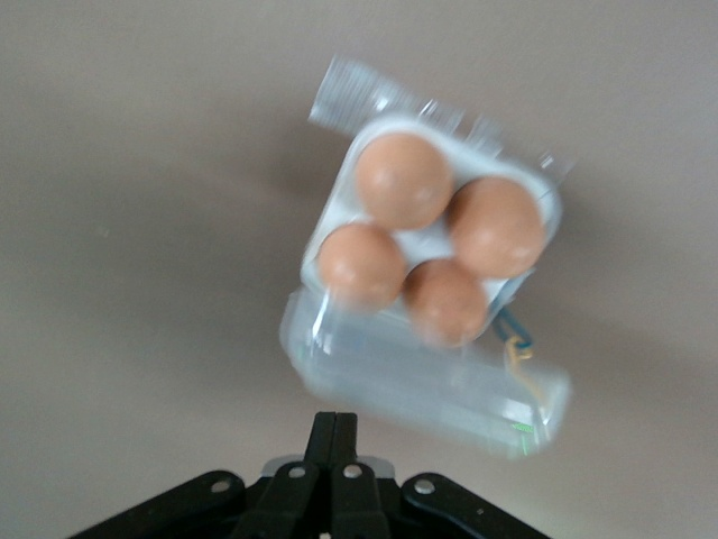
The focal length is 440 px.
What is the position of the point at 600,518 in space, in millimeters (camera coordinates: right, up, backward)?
(208, -213, -376)

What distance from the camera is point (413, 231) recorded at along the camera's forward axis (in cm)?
19.7

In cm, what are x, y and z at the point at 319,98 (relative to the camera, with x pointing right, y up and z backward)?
(-2.0, 8.2, -20.3)

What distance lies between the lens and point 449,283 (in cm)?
20.6

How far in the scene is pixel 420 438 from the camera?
1.058 feet

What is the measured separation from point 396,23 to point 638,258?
0.600 feet

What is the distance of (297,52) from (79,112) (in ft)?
0.362

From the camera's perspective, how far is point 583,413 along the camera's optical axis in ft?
1.014

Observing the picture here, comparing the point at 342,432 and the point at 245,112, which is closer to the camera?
the point at 342,432

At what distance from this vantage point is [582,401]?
0.303 meters

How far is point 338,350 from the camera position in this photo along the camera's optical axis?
0.257 meters

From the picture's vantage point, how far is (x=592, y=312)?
265mm

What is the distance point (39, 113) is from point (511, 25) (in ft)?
0.731

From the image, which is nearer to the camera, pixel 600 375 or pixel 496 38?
pixel 496 38

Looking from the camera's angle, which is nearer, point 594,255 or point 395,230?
point 395,230

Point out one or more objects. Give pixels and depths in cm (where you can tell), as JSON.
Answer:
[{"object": "box", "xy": [424, 244], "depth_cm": 20.6}, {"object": "clear lid", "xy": [421, 375]}]

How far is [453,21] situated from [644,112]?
0.102m

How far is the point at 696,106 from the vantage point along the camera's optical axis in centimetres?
20.3
